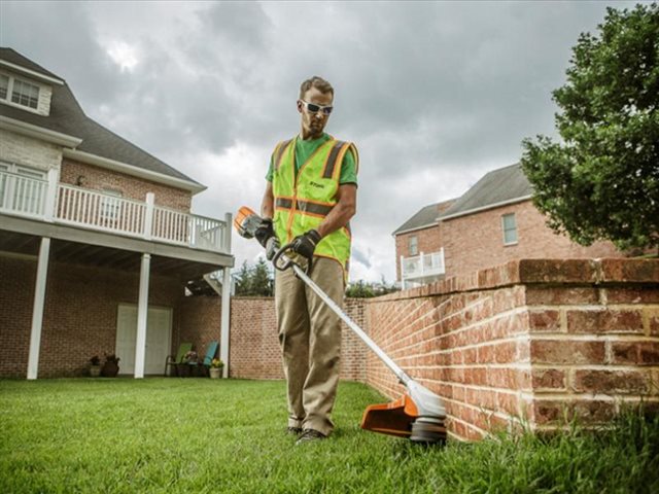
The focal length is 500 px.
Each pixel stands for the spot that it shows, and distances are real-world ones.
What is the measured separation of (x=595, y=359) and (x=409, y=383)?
0.72 m

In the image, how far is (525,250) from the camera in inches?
910

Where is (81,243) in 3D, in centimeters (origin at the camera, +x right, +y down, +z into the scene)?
(-605, -9, 1227)

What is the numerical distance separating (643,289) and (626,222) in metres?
13.4

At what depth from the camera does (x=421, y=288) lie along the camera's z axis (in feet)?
10.5

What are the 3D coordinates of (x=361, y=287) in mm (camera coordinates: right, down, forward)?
(1640, 2057, 25375)

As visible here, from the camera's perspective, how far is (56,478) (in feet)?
6.70

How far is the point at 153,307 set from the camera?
1636 centimetres

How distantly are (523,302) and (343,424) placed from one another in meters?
2.05

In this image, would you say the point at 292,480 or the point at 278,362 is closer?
the point at 292,480

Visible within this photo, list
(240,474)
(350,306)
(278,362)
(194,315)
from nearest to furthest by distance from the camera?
(240,474) < (350,306) < (278,362) < (194,315)

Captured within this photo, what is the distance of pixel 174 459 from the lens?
230 cm

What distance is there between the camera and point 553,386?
1707 mm

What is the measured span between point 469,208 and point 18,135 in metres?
19.9

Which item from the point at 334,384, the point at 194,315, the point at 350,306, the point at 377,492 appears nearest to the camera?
the point at 377,492

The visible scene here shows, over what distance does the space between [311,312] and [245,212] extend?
92 cm

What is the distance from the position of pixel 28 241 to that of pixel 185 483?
41.4 ft

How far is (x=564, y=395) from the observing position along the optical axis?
67.0 inches

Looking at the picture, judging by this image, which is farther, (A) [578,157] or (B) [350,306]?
(A) [578,157]

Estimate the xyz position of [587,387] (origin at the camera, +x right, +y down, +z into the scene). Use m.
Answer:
(0.88, 0.48, 1.71)

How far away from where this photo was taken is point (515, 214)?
23.8 meters

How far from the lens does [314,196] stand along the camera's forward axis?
3105 millimetres
